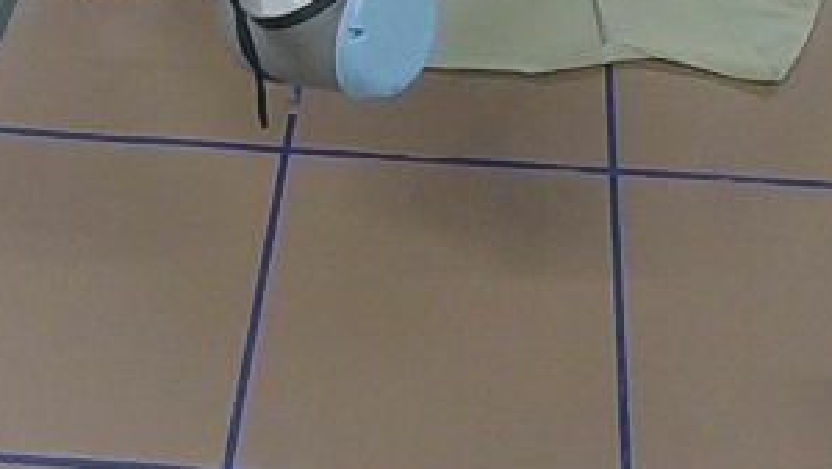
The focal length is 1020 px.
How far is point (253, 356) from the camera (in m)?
1.094
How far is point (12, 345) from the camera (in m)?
1.100
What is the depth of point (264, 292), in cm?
113.8
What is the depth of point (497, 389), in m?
1.073
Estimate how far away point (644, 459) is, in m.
1.031
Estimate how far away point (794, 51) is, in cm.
134.2
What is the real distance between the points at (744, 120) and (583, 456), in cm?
49.7
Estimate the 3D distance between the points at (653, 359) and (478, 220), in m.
0.252
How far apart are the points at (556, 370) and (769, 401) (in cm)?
22.3
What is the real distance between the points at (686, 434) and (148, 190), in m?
0.668
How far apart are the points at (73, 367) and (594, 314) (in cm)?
56.3
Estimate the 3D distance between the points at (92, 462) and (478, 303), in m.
0.432
